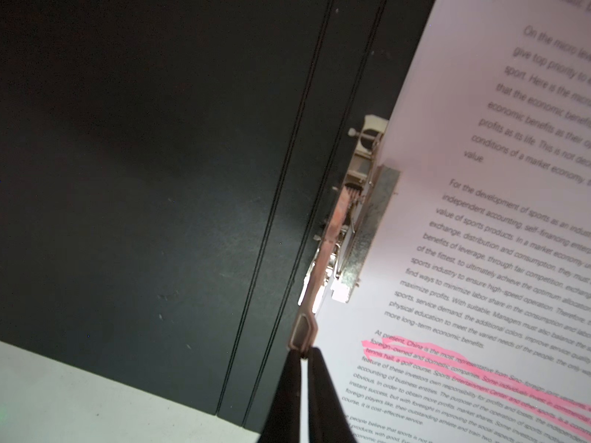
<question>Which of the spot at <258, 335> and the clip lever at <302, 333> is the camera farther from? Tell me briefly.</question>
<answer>The spot at <258, 335> is further.</answer>
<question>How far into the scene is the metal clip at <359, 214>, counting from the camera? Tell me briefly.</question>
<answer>The camera is 12.3 cm from the metal clip at <359, 214>.</answer>
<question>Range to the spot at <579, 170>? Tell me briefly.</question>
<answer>That's 10.5 cm.</answer>
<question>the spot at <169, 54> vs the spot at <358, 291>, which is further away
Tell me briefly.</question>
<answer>Farther: the spot at <358, 291></answer>
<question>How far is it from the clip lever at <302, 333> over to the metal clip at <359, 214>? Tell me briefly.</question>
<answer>It's about 5.9 cm.</answer>
